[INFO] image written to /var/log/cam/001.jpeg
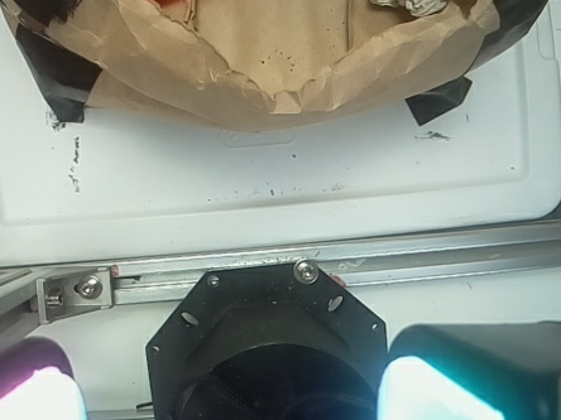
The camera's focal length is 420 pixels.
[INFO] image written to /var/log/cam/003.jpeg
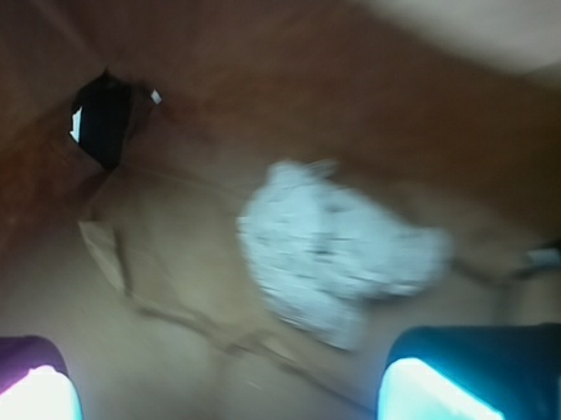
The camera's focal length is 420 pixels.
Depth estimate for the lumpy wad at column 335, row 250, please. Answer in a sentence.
The camera is 0.122 m from the lumpy wad at column 335, row 250.

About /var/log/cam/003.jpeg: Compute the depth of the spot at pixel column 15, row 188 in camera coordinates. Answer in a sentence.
I'd estimate 0.128 m.

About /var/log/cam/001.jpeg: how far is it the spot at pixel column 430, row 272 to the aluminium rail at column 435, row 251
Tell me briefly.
About 0.015 m.

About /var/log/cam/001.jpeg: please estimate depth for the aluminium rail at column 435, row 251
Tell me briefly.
Somewhere near 0.306 m.

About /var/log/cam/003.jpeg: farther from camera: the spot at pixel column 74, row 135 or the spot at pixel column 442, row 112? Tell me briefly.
the spot at pixel column 74, row 135

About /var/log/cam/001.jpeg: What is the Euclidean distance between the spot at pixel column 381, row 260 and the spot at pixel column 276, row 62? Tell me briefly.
Around 0.153 m.

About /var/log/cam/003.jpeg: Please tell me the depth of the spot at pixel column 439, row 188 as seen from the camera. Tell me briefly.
Somewhere near 0.143 m.

